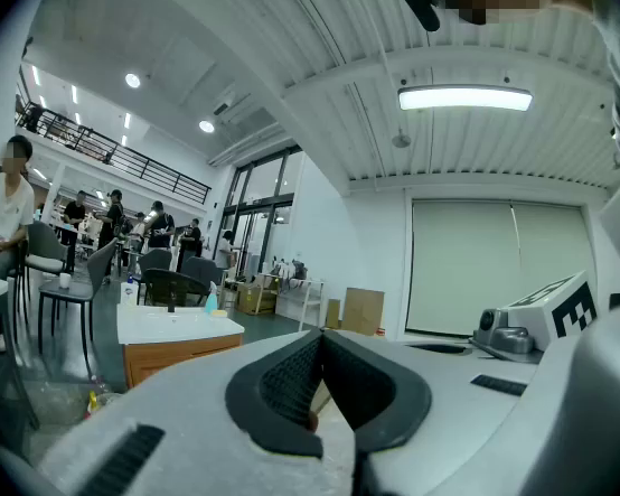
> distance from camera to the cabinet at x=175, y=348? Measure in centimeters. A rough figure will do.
Approximately 55 centimeters.
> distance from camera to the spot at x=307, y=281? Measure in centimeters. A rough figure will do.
Approximately 225 centimeters.
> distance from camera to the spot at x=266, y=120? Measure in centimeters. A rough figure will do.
Approximately 440 centimeters.
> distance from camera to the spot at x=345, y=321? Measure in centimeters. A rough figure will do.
Approximately 252 centimeters.
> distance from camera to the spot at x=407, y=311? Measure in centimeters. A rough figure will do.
Approximately 214 centimeters.
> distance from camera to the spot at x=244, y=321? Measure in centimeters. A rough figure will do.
Approximately 227 centimeters.
